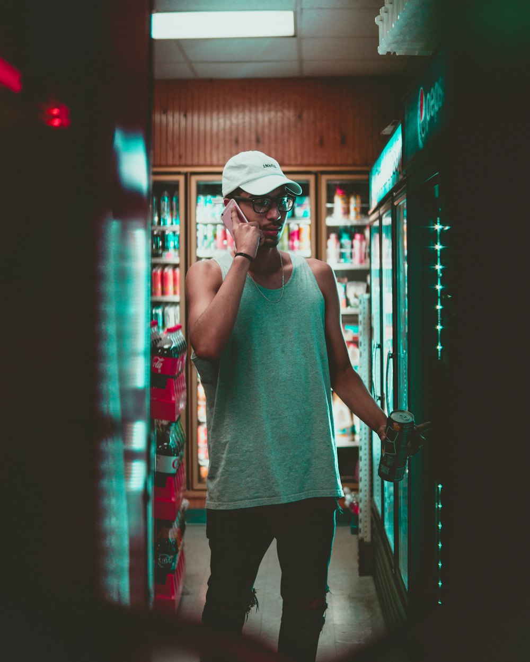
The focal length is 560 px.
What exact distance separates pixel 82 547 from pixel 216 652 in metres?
0.43

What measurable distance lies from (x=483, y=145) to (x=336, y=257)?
3.34 metres

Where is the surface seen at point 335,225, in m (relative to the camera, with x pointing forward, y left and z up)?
(4.96, -0.62, 0.93)

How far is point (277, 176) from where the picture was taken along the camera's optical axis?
63.6 inches

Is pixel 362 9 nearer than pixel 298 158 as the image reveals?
Yes

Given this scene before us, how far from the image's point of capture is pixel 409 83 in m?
4.74

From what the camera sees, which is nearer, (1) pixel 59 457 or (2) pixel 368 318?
(1) pixel 59 457

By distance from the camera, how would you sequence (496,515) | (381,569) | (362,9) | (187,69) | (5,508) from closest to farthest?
(5,508), (496,515), (381,569), (362,9), (187,69)

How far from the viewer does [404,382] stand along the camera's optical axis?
2834 millimetres

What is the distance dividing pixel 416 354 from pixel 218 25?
8.67 ft

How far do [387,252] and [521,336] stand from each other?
2.10 m

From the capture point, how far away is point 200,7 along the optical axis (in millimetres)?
3580

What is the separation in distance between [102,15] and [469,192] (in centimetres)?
104

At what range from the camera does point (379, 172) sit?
339cm

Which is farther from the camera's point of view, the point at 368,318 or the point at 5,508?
the point at 368,318

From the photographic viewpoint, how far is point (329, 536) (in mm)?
1625

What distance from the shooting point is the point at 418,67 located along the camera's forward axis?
4.57 m

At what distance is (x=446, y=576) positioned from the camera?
1.60 meters

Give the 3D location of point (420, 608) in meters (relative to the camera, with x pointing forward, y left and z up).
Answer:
(2.19, -0.60, -1.07)

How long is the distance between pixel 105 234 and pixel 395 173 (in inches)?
69.4

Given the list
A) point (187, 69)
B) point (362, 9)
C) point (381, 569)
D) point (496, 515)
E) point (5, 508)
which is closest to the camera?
point (5, 508)

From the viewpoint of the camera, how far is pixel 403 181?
2.54 metres

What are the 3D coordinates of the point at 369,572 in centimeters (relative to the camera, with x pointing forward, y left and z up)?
(349, -64, -149)
